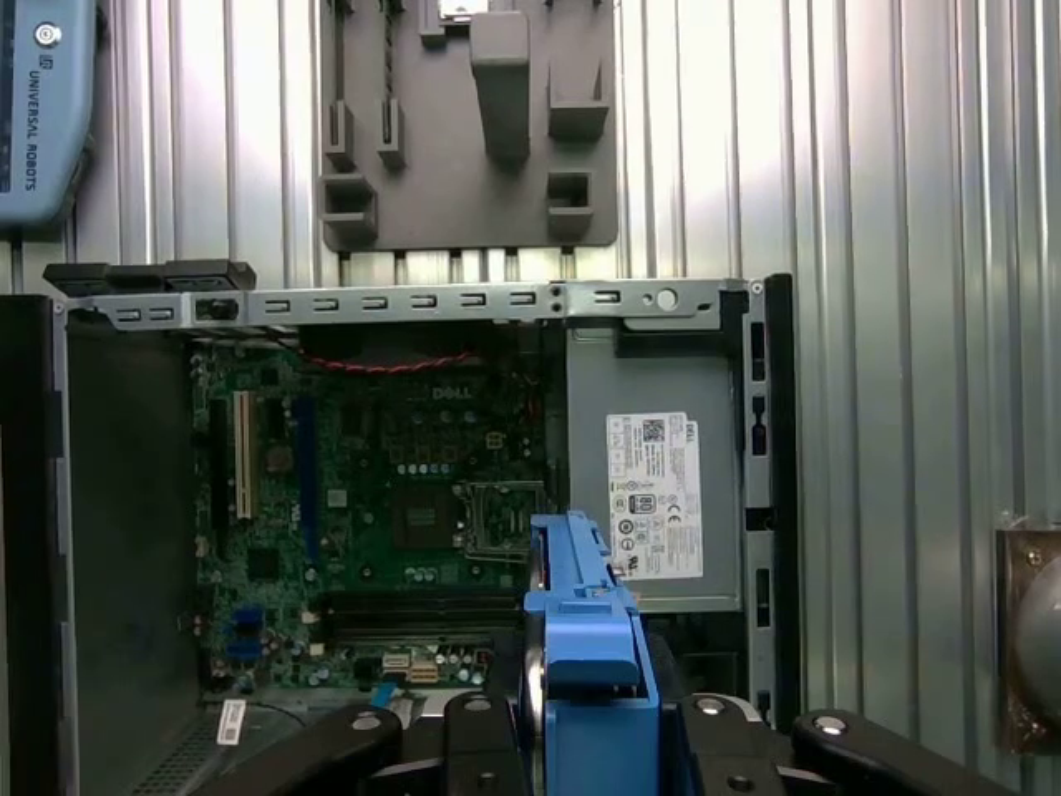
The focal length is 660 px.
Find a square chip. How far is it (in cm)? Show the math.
Location: (421, 506)
Edge pixels: (424, 485), (424, 548)
Span in pixels = 548 - 485 = 63 px
Real span: about 4.3 cm
Depth = focal length * real span / span in pixels = 660 * 4.3 / 63 = 45.0 cm
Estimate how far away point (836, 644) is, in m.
0.467
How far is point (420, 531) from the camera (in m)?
0.447
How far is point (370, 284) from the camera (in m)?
0.469
